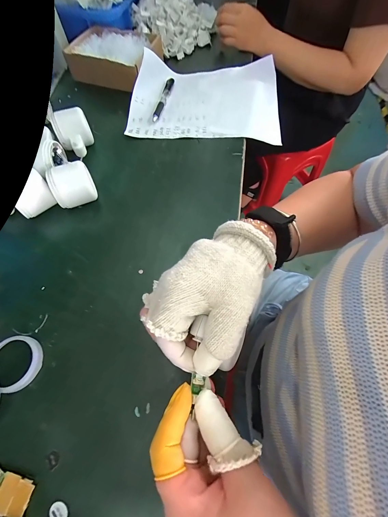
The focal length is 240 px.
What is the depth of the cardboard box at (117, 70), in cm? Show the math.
Edges: (71, 42), (162, 59)
Real span across the view: about 20.3 cm
Span in the image = sqrt((162 - 71)^2 + (59 - 42)^2) = 93 px
Depth = focal length * real span / span in the image = 240 * 20.3 / 93 = 52.4 cm
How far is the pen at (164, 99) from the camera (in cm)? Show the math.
Edges: (172, 78), (153, 122)
Real span across the view: about 9.8 cm
Span in the image = sqrt((172 - 153)^2 + (122 - 78)^2) = 48 px
Depth = focal length * real span / span in the image = 240 * 9.8 / 48 = 49.0 cm
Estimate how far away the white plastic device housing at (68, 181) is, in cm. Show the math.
Edges: (63, 164), (79, 206)
Real span across the view: about 6.7 cm
Span in the image = sqrt((79 - 63)^2 + (206 - 164)^2) = 45 px
Depth = focal length * real span / span in the image = 240 * 6.7 / 45 = 35.7 cm
